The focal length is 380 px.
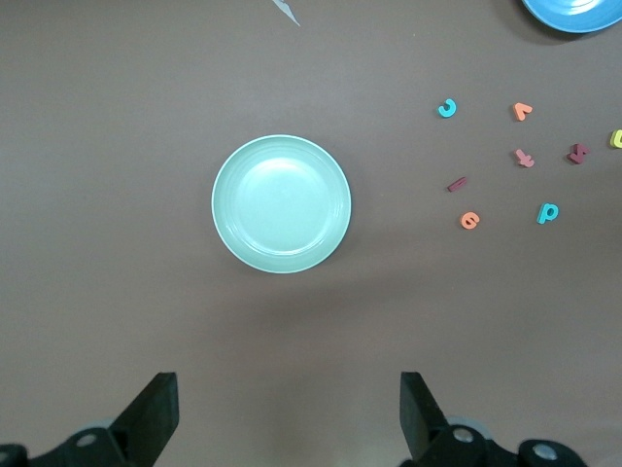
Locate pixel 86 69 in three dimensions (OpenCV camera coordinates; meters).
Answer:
(-0.316, -0.233, 0.517)

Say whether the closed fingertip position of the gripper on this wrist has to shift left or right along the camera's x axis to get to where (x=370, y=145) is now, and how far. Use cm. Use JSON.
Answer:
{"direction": "right", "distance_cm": 9.3}

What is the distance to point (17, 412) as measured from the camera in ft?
2.007

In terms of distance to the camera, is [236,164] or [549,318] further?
[549,318]

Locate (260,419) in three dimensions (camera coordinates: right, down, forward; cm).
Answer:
(-8.8, 30.3, 62.4)

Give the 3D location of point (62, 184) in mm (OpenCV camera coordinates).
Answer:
(-367, -78, 545)

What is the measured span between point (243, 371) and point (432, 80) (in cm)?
52.7

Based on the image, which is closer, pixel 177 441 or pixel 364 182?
pixel 364 182

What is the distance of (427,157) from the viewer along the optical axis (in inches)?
21.67

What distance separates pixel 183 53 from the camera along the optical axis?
1.695 feet

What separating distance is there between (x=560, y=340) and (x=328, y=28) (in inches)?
23.71

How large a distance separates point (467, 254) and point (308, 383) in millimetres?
327

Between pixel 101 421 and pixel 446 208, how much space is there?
0.655m

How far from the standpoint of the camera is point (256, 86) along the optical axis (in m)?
0.527

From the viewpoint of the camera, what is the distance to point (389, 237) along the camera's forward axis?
572 millimetres

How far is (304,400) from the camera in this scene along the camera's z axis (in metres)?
0.619

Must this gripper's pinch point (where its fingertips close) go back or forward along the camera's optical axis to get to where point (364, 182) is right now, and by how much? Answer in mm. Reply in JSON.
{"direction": "forward", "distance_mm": 391}

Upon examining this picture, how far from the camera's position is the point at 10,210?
21.68 inches

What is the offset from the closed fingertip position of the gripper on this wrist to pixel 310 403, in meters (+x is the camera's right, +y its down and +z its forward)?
(0.005, 0.211, 0.456)

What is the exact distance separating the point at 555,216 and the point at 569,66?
0.214 m

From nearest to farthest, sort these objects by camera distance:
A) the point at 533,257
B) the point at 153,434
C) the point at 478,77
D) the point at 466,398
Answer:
the point at 153,434 < the point at 478,77 < the point at 533,257 < the point at 466,398

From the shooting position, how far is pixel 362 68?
0.526 meters

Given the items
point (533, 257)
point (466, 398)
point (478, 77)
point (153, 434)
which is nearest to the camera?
point (153, 434)

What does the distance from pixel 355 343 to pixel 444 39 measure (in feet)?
1.535

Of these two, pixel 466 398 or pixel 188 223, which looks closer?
pixel 188 223

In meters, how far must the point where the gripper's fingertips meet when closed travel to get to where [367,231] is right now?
0.421

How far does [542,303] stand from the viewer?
0.598m
